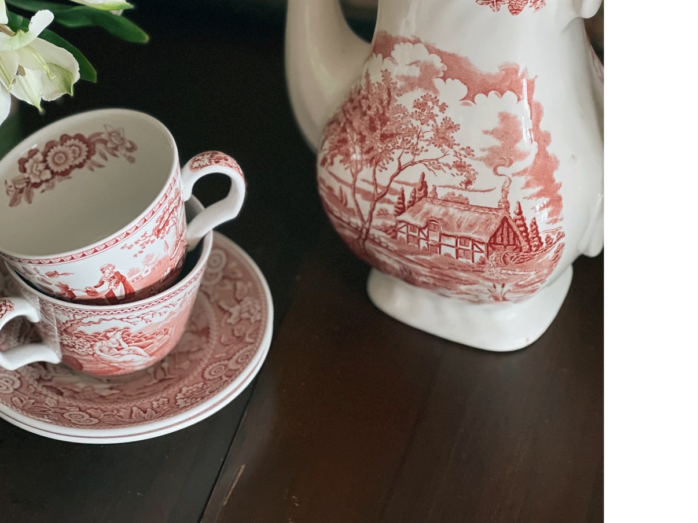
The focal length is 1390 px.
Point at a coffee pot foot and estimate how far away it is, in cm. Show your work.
Location: (470, 315)
Endpoints: (370, 298), (552, 320)
Apparent size = sqrt((552 - 370)**2 + (320 - 298)**2) = 183 px
True size ~ 8.3 cm
Distance = focal length * true size / apparent size = 1390 * 8.3 / 183 = 63.0 cm
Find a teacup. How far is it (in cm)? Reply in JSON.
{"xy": [99, 206], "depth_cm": 64.5}
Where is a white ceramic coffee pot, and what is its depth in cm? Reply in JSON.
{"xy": [455, 81], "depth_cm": 56.3}
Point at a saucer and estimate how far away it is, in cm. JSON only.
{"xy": [152, 389], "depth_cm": 60.8}
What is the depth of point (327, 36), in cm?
62.8
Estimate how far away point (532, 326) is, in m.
0.627
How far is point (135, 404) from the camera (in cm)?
59.9
